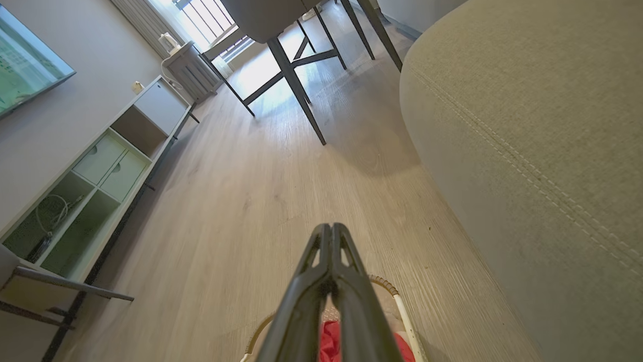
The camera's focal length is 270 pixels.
The Euclidean distance from the laundry basket at pixel (403, 314) to the point at (282, 115) measures 4.6 feet.
Of the two, the laundry basket at pixel (403, 314) and the point at (160, 132), the farther is the point at (160, 132).
The estimated distance from the point at (128, 136) to the point at (38, 345) is 4.7 feet.
A string stretched from the point at (441, 35) to the point at (137, 272) would measure 5.1 feet.
Along the camera's viewing axis, the point at (128, 136) is 7.0 feet out.
The scene depth at the point at (38, 345) is 4.2 feet.
Measured from the camera, the point at (351, 149) is 3.2 feet away.
